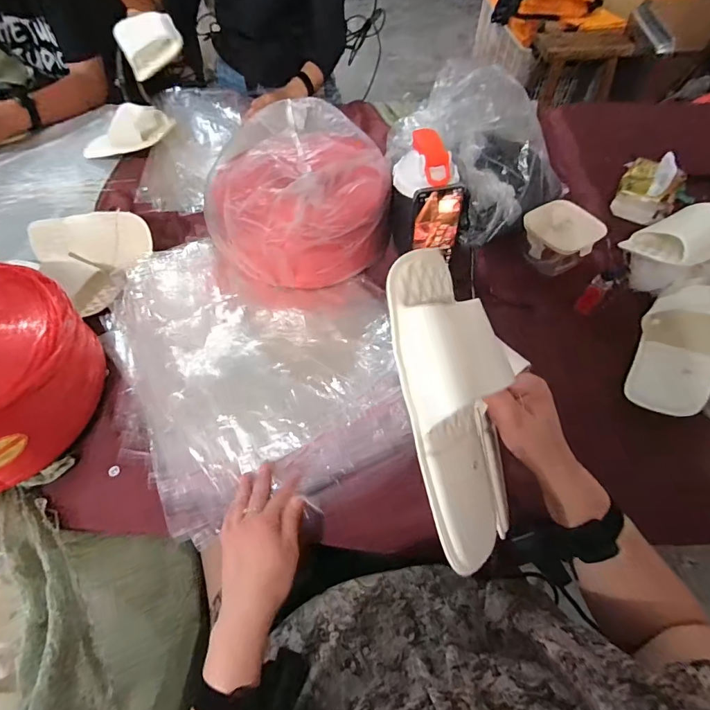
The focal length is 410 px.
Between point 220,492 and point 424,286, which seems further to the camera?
point 220,492

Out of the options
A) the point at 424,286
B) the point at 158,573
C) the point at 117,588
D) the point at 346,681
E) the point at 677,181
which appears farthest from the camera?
the point at 677,181

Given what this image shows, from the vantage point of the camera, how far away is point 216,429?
532 mm

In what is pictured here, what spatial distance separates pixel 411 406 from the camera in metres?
0.322

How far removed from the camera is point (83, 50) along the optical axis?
110.7 centimetres

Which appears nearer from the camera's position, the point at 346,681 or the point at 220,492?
the point at 346,681

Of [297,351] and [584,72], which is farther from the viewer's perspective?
[584,72]

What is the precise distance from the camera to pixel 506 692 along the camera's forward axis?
0.935ft

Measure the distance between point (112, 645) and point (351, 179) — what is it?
669mm

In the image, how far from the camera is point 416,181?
23.61 inches

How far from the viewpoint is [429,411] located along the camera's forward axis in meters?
0.321

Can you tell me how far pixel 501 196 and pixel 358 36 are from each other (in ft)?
3.304

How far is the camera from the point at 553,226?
0.720m

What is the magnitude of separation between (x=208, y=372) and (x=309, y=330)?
0.506 ft

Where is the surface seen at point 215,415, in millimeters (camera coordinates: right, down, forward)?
(-184, 80, 537)

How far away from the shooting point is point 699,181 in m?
1.146

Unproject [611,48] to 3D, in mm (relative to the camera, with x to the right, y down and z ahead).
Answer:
(1219, -1456, 1946)

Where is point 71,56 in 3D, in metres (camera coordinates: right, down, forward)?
(-0.758, -0.797, 1.094)

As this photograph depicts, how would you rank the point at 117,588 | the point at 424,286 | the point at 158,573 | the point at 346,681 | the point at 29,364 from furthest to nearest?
the point at 158,573 > the point at 117,588 > the point at 29,364 > the point at 346,681 > the point at 424,286

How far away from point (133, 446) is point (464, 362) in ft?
1.463

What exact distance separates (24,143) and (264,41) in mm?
672

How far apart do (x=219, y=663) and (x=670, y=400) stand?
2.032 ft

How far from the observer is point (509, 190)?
2.317ft
